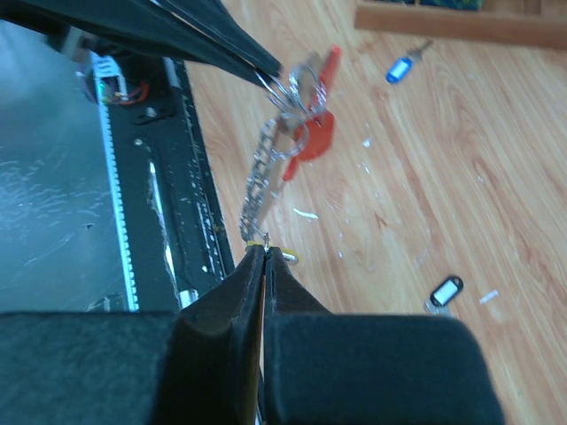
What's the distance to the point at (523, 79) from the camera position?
About 50.4 cm.

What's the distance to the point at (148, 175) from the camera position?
About 50.2 cm.

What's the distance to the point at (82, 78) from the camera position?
About 56.2 cm.

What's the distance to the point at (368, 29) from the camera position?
About 55.0 cm.

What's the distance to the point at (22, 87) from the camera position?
About 56.9 cm.

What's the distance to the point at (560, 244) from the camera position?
About 43.2 cm.

